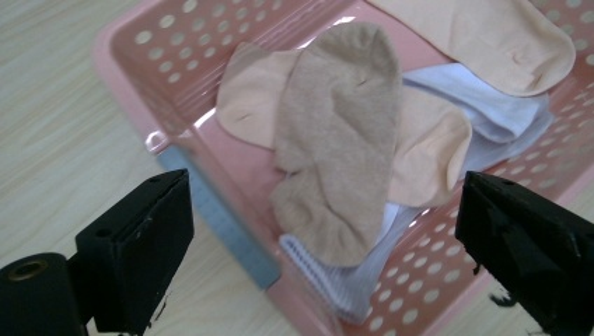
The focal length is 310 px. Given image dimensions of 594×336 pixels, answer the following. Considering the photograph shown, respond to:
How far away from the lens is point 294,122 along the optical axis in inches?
8.51

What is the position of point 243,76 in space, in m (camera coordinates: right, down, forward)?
(-0.039, -0.067, 0.221)

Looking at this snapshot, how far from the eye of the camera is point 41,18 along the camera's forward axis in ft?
0.751

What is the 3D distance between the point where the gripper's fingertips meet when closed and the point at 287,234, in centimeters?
8.5

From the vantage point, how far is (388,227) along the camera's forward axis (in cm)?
21.0

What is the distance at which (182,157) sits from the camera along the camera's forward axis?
14.0 cm

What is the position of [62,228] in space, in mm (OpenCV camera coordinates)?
(-165, 43, 212)

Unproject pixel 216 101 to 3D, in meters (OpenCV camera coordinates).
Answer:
(-0.058, -0.048, 0.220)

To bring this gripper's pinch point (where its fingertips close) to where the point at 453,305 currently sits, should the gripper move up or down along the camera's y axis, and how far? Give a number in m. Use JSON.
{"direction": "down", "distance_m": 0.057}

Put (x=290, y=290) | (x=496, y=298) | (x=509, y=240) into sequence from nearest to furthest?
(x=509, y=240) < (x=290, y=290) < (x=496, y=298)

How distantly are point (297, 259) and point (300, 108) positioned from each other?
4.06 inches

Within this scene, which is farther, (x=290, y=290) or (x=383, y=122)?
(x=383, y=122)

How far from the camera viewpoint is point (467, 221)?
0.089 meters

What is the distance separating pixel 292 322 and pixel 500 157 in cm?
18.9

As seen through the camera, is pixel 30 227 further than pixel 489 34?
No

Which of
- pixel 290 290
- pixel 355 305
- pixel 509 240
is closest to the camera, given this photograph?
pixel 509 240

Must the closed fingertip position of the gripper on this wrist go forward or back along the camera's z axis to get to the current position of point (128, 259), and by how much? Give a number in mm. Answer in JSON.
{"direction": "back", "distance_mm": 51}

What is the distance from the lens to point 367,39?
20.3cm

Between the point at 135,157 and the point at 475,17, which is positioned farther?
the point at 475,17

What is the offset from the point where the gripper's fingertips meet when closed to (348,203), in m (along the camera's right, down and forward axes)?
(0.024, 0.016, 0.085)

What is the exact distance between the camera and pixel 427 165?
212mm

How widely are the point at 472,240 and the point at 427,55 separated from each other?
202mm

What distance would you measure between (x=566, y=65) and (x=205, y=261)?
1.026 ft

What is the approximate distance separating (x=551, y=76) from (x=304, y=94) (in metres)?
0.196

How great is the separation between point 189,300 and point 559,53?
0.338 metres

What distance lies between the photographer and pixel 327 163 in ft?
0.686

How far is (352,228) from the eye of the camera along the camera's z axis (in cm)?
19.3
